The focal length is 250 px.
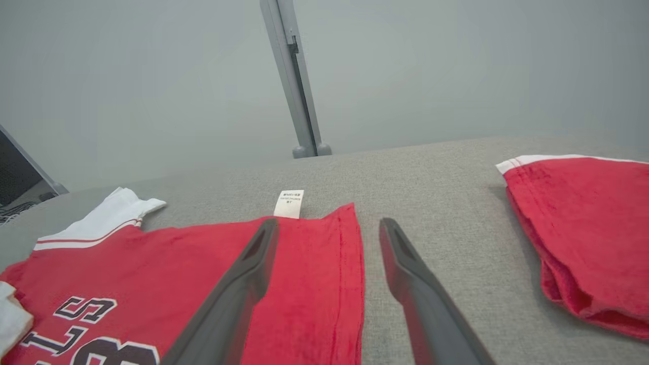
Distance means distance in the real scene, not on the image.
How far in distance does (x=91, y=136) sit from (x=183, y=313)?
901 mm

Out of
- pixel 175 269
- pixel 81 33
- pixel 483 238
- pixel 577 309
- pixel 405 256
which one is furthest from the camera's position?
pixel 81 33

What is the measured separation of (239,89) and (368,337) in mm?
653

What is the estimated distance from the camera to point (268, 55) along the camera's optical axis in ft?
1.90

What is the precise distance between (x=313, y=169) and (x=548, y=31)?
57.5 centimetres

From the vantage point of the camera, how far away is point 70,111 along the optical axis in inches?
28.44

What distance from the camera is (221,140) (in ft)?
2.40

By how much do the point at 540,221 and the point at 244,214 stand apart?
272mm

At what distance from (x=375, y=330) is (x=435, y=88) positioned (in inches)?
23.25

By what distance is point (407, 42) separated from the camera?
530 mm

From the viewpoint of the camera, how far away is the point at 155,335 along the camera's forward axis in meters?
0.18

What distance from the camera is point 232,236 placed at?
0.805 feet

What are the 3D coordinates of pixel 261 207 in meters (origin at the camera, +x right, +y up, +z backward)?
(-0.073, -0.006, -0.293)

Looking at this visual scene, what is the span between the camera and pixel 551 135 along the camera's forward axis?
1.067ft

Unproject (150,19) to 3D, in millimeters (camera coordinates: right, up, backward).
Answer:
(-396, 421, -555)

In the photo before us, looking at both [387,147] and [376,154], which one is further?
[387,147]

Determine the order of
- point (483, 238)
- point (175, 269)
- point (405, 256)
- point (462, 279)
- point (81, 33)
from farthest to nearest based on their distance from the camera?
point (81, 33) → point (175, 269) → point (483, 238) → point (462, 279) → point (405, 256)

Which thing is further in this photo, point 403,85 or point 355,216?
point 403,85

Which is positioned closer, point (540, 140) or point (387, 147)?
point (540, 140)

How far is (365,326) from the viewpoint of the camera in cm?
16.7

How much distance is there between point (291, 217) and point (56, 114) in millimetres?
971

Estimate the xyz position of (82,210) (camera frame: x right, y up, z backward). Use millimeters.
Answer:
(-390, -13, -395)

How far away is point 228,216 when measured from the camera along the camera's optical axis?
28.9cm
